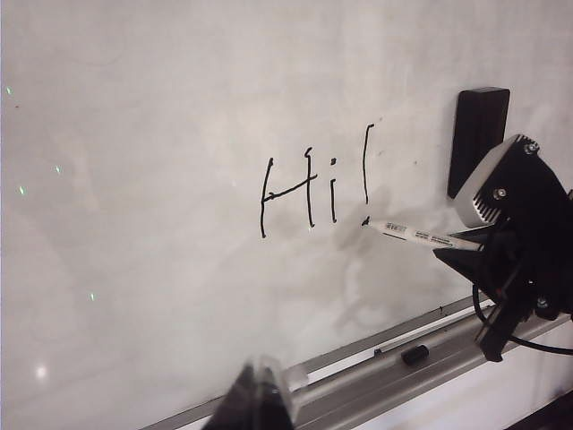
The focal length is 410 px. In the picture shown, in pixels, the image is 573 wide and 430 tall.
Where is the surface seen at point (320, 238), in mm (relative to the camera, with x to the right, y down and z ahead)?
(27, 23, 421)

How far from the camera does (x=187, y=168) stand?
1.098 feet

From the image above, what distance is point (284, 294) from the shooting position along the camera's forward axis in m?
0.43

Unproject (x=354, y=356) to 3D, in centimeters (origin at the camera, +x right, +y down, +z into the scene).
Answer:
(7.4, 17.3, 50.5)

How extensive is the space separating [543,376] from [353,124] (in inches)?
43.96

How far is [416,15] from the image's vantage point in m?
0.38

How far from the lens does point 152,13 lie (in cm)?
28.3

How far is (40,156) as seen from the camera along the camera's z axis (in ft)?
0.94

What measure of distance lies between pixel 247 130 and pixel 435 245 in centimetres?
19.8

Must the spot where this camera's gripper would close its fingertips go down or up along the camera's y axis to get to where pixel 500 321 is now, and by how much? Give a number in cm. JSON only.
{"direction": "down", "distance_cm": 3.5}

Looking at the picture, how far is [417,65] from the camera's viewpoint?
39.6cm

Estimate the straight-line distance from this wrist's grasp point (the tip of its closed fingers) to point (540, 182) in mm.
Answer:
250

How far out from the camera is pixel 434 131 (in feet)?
1.43

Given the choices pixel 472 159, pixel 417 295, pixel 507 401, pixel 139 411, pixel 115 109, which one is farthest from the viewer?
pixel 507 401

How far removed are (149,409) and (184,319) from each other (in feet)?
0.34

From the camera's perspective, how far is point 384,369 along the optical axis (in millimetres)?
511

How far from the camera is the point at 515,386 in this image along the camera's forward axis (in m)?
1.05

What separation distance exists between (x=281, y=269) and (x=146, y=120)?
0.629ft

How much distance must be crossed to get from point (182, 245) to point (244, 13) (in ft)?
0.64

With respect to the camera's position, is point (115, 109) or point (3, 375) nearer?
point (115, 109)

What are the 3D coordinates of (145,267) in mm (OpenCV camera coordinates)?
(-128, 44, 350)

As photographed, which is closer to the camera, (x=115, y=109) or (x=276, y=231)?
(x=115, y=109)

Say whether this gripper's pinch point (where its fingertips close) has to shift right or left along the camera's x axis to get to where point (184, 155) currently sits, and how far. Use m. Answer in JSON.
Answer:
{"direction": "left", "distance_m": 0.079}

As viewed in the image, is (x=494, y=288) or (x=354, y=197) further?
(x=354, y=197)

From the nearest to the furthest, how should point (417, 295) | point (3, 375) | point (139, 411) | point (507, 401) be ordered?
point (3, 375) < point (139, 411) < point (417, 295) < point (507, 401)

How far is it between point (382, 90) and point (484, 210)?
17.4 cm

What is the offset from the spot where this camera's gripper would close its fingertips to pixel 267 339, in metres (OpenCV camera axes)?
(-0.020, 0.096, 0.344)
